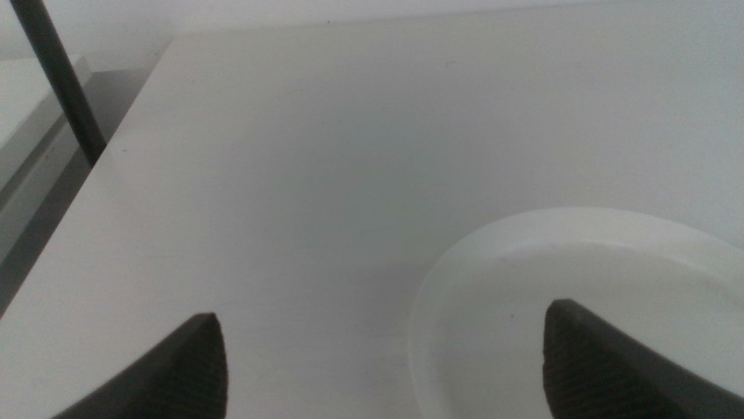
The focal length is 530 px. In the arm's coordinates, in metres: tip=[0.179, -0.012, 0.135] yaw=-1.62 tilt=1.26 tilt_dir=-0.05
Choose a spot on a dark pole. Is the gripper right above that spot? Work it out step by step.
Dark pole: at (52, 64)
Going straight down, the gripper lands: below the image
Gap right in the image ≈ -0.223 m
Gap up in the image ≈ 0.277 m
Image right, in the arm's axes = (cos(yaw), sin(yaw)) = (cos(-1.62), sin(-1.62)) = (-0.049, -0.999)
Image up, in the arm's axes = (-sin(yaw), cos(yaw)) = (0.999, -0.049)
Move = gap right × image right + gap up × image up = -0.223 × (-0.049, -0.999) + 0.277 × (0.999, -0.049) = (0.288, 0.209) m
New position = tip + move = (0.179, -0.012) + (0.288, 0.209) = (0.467, 0.197) m
Distance to move = √(0.288² + 0.209²) = 0.356 m
Lined up (within 0.02 m)? 0.356 ≥ 0.02, so no
